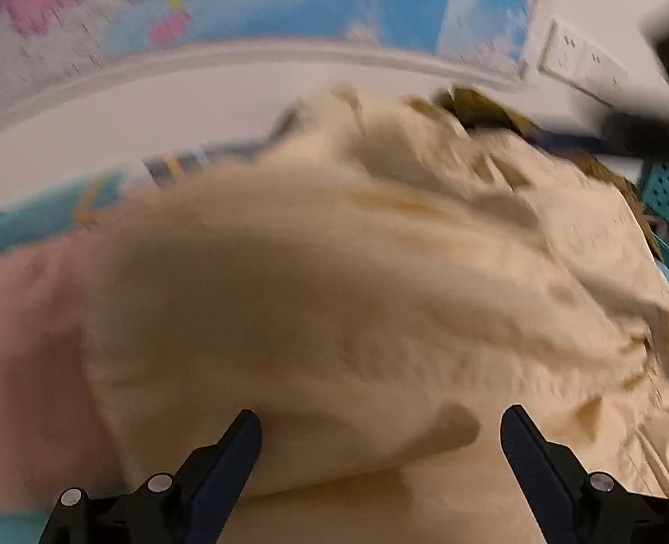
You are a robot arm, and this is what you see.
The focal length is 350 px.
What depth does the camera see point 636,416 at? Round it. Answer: 15 cm.
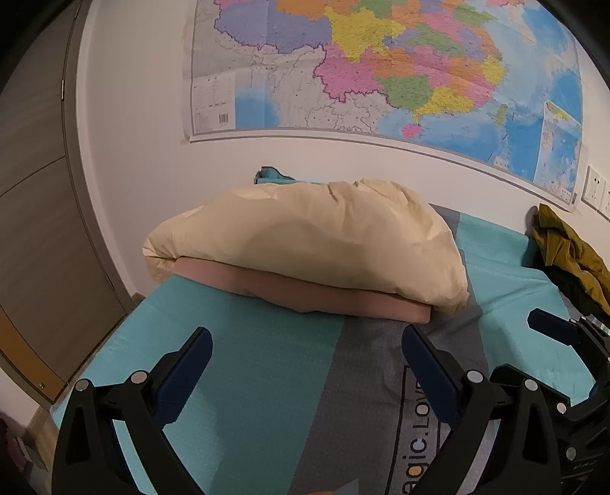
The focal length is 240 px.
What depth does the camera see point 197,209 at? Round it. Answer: 30 cm.
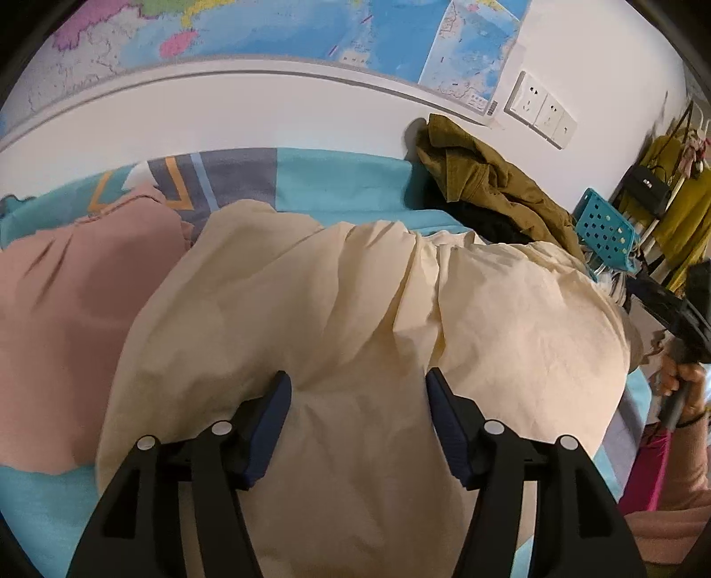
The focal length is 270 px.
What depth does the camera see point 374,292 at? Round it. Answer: 15 cm.
